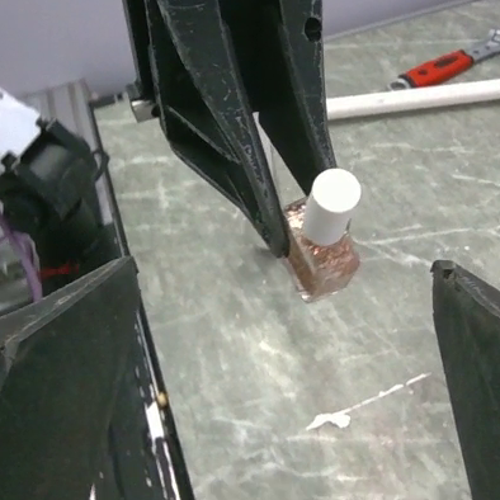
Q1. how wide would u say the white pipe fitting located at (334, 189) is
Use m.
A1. Something like 0.015 m.

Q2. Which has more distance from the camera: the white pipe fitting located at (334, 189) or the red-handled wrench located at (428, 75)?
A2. The more distant is the red-handled wrench.

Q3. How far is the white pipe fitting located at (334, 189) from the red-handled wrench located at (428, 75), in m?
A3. They're about 0.604 m apart.

